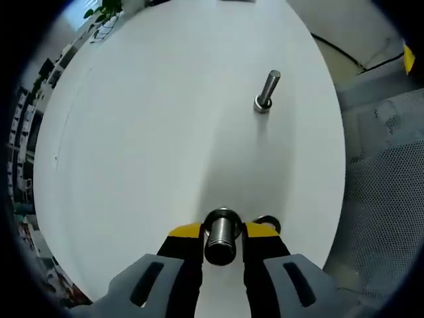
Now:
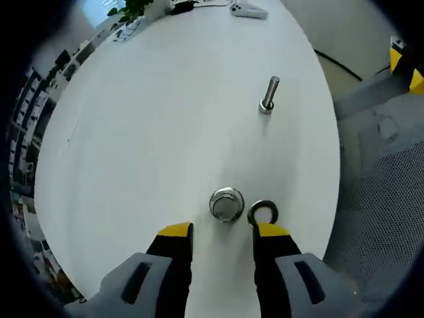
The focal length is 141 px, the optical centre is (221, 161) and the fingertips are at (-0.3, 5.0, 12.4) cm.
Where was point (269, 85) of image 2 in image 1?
[268, 80]
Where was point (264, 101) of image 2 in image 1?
[260, 97]
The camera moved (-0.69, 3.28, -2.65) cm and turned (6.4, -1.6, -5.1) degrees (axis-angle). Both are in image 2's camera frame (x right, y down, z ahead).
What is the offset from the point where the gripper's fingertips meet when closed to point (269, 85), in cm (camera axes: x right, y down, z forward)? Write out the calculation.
Match in image 1: (268, 80)
Lens distortion: too large to triangulate
Estimated depth ≈ 13.2 cm
Right of the camera ≈ 5.3 cm
Down from the camera ≈ -8.4 cm
From the fingertips = (right, down, depth) - fingertips = (5.3, -8.4, 13.2) - (-0.3, 5.0, 12.4) = (5.6, -13.4, 0.8) cm
Would the fingertips close on that exact spot? no
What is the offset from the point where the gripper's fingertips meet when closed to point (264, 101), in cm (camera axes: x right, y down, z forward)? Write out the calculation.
Match in image 1: (260, 97)
Lens distortion: too large to triangulate
Estimated depth ≈ 16.4 cm
Right of the camera ≈ 5.5 cm
Down from the camera ≈ -7.8 cm
From the fingertips = (right, down, depth) - fingertips = (5.5, -7.8, 16.4) - (-0.3, 5.0, 12.4) = (5.8, -12.8, 4.0) cm
Would the fingertips close on that exact spot? no
